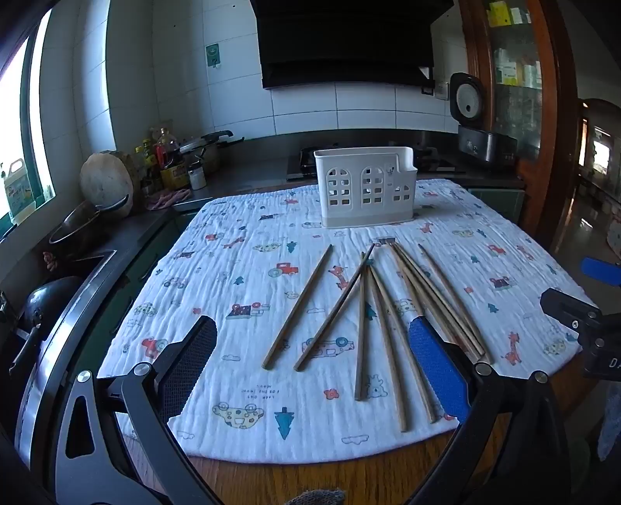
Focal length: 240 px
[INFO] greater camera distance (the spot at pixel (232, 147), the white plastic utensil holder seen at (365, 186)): the spot at pixel (232, 147)
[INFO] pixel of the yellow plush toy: not in the image
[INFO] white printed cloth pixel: (241, 279)
